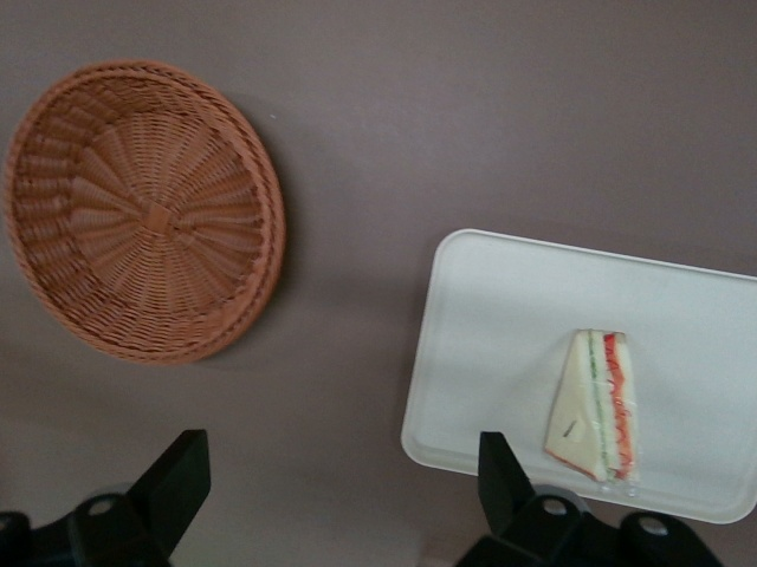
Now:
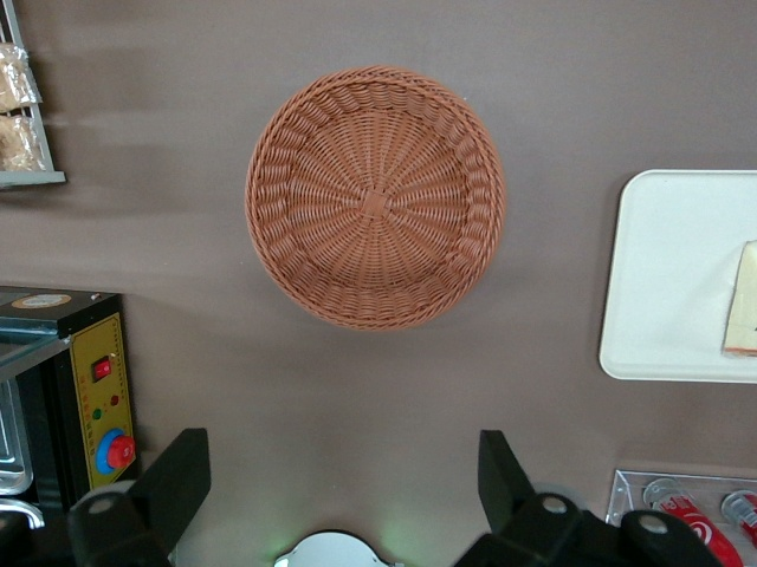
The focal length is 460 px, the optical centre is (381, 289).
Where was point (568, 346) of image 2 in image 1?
[371, 416]
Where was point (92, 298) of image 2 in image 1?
out of view
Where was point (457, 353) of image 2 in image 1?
[247, 403]
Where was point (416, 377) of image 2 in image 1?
[202, 422]
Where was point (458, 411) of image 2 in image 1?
[245, 469]
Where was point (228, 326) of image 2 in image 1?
[2, 330]
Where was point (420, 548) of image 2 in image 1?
out of view
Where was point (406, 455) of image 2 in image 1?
hidden
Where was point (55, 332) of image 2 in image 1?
out of view
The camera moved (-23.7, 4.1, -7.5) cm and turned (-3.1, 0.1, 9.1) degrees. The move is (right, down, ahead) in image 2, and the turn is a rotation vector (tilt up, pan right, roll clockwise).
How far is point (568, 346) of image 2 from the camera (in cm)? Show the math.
In image 1: (371, 416)
Lens distortion: small
Without the rotation = (371, 416) rotated by (3.1, -0.1, -9.1) degrees = (388, 390)
Shift in x = 388 - 568 = -180 px
Pixels from centre = 388 - 381 = 7 px
Depth = (focal length · move right - pixels from centre · move ahead) / shift = (460 · (-23.7) - 7 · (-7.5)) / (-180) = (-10902 - (-52.5)) / (-180) = -10849.5 / (-180) = 60.3 cm
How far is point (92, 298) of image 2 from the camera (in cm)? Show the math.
In image 1: out of view, so can't triangulate
Estimated depth ≈ 59.2 cm
